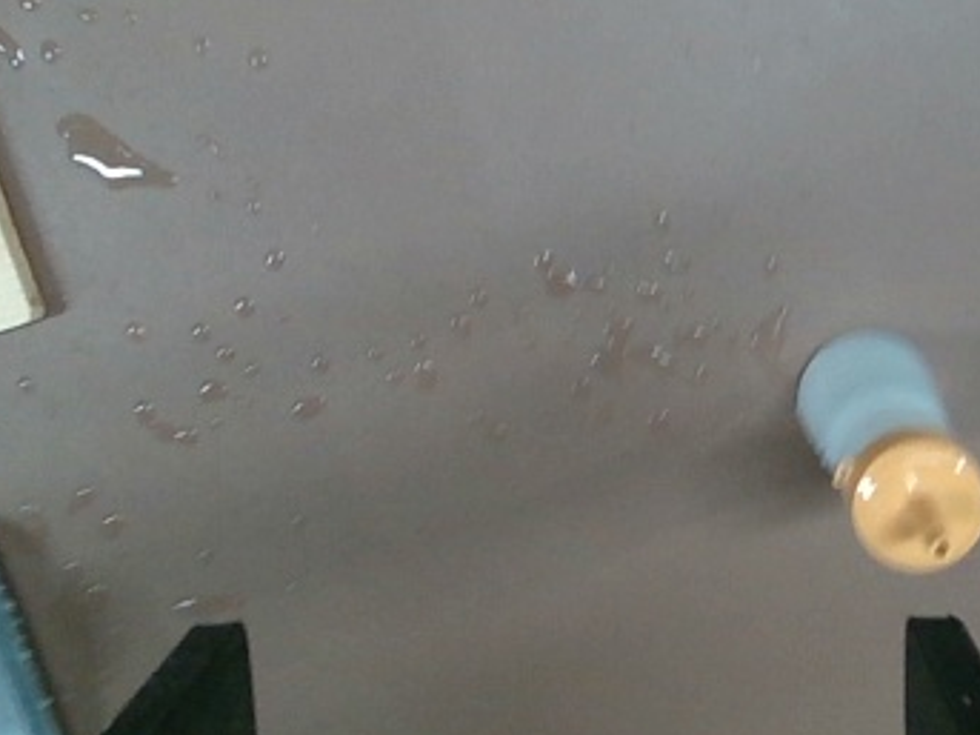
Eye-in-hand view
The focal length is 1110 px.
The remaining forward travel before the fingers are even with the bottle near [898, 504] is 251 millimeters.
